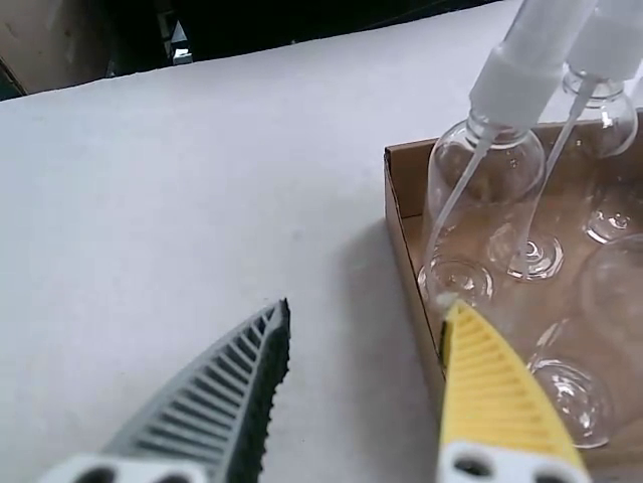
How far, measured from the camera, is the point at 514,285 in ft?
0.75

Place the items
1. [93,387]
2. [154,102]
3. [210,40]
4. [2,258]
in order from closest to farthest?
1. [93,387]
2. [2,258]
3. [154,102]
4. [210,40]

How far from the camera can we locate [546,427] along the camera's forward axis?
0.287 feet

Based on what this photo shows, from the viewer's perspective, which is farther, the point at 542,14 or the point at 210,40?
the point at 210,40

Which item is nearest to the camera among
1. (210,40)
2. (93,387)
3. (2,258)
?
(93,387)

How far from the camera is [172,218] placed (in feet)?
0.94

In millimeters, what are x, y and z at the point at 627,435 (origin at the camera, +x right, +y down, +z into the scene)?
(122, 77, 181)

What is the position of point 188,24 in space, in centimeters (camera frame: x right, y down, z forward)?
(-15.9, -25.9, 54.1)

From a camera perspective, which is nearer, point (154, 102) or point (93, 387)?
point (93, 387)

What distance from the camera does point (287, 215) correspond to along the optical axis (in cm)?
27.8

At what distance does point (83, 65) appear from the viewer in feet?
3.62

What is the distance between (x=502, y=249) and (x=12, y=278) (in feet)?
0.91

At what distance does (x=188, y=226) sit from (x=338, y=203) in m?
0.09

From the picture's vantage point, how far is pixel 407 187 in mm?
248

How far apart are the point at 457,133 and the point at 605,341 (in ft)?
0.40

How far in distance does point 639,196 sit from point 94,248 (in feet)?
1.05

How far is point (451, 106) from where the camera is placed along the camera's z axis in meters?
0.33

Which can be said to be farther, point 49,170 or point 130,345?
point 49,170

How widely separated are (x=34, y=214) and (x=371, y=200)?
8.76 inches

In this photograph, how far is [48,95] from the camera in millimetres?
400

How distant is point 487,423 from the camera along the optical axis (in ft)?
0.29

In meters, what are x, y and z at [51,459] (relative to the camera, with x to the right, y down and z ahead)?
(-0.118, 0.095, 0.198)

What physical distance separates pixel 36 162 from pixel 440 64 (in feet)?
1.05
